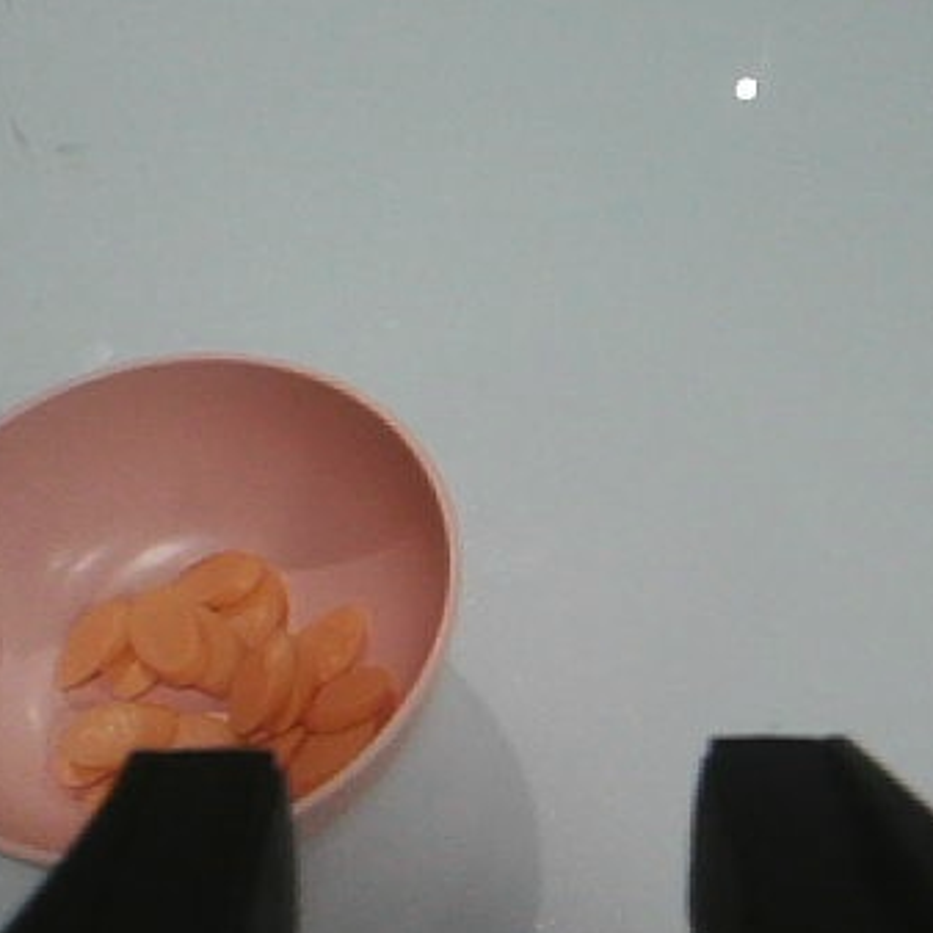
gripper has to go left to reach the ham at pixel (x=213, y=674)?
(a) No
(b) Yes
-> b
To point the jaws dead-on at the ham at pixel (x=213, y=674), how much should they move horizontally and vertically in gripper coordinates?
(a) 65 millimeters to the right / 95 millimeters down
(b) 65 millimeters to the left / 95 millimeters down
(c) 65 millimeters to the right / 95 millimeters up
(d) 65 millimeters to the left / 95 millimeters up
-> b
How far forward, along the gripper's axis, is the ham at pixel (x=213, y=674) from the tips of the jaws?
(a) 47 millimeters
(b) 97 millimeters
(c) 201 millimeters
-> c
